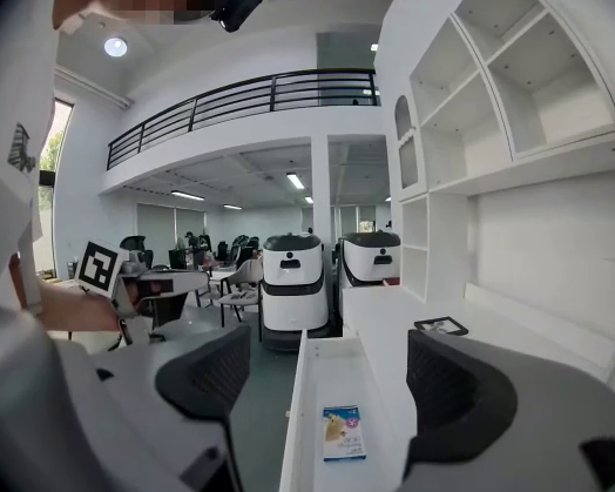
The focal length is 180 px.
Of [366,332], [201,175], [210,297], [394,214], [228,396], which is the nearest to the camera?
[228,396]

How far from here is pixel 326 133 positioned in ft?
6.56

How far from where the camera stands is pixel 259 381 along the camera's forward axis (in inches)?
45.80

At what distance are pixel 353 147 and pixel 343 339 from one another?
2812 mm

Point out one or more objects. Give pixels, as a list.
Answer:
- packet (344,431)

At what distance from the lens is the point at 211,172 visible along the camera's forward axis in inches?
139.28

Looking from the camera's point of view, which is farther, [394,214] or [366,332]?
[394,214]

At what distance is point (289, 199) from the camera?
425.8 cm

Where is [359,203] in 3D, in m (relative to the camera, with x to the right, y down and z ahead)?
(1.204, -0.988, 3.933)

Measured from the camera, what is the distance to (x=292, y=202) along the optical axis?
4317mm

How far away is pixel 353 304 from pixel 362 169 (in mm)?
3442

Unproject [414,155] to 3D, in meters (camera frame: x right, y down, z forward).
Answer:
(0.508, -0.438, 0.706)

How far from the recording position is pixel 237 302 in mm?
1696

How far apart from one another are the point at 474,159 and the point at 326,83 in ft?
8.64

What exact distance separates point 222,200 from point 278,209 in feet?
4.96

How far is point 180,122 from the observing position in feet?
8.15

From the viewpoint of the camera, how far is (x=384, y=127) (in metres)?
1.87

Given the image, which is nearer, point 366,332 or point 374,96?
point 366,332
